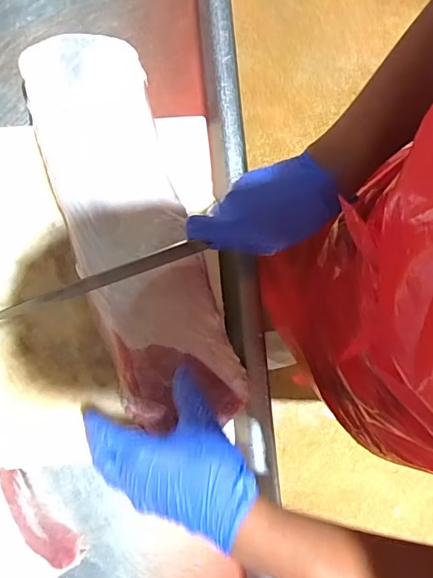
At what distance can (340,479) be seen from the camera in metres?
1.326

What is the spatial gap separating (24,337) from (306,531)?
0.340 m

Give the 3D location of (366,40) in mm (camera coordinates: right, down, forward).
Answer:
(527, -876, 1581)

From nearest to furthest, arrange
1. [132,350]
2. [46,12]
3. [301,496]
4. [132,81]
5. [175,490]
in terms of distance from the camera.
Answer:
[175,490] < [132,350] < [132,81] < [46,12] < [301,496]

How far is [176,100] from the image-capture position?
1.825 ft

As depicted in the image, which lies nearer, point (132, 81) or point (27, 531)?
point (27, 531)

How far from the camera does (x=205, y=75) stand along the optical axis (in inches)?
22.27

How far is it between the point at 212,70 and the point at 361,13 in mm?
1306

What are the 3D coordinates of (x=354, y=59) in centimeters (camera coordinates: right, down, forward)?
(47.8, -79.7, 156.1)

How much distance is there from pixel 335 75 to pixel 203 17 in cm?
112.4

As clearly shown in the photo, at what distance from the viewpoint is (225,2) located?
56.0 centimetres

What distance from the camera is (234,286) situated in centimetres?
52.4

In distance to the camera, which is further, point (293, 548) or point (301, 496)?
point (301, 496)

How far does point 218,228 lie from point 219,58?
0.898 feet

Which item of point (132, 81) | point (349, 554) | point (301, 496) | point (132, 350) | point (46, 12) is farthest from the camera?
point (301, 496)

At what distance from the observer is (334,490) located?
132.4 centimetres

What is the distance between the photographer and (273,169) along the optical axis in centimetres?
40.2

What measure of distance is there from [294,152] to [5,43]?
1086 millimetres

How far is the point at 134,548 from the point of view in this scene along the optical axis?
496 mm

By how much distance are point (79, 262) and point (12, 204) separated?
0.465ft

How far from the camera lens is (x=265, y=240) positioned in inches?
15.94

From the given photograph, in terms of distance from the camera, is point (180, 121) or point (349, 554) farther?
point (180, 121)

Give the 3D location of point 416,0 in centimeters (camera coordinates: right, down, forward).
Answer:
(71.2, -102.5, 158.8)
